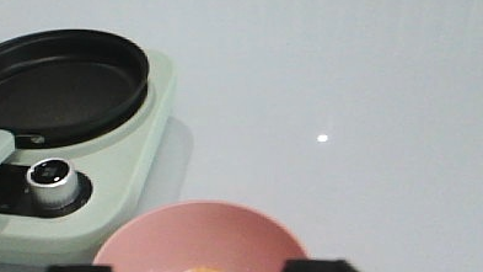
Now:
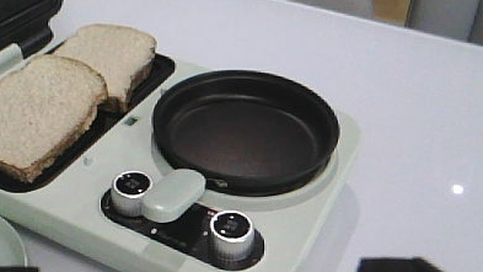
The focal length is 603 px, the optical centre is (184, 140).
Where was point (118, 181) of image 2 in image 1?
out of view
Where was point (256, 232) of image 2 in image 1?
[79, 173]
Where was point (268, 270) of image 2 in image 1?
[99, 204]
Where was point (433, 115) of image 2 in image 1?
[246, 41]
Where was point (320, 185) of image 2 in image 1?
[141, 116]
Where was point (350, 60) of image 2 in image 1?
[162, 12]
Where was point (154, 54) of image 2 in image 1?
out of view
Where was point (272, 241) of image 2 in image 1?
[99, 178]
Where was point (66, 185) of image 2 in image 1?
out of view
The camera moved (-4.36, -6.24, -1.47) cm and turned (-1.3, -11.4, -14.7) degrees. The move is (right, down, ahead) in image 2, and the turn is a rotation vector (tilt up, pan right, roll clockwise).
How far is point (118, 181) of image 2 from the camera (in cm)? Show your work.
In image 1: out of view, so can't triangulate
Estimated depth ≈ 46.0 cm
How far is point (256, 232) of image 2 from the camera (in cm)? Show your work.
In image 1: (79, 173)
Lens distortion: small
With the camera's turn undone = (79, 173) rotated by (1.3, 11.4, 14.7) degrees = (196, 147)
Shift in y = 147 − 232 = -85 px
Pixels from centre = 147 − 140 = 7 px
Depth = (focal length × move down − pixels from centre × move ahead) ÷ shift = (603 × (-6.24) − 7 × (-1.47)) ÷ (-85) = (-3762.72 − (-10.29)) ÷ (-85) = -3752.43 ÷ (-85) = 44.1 cm
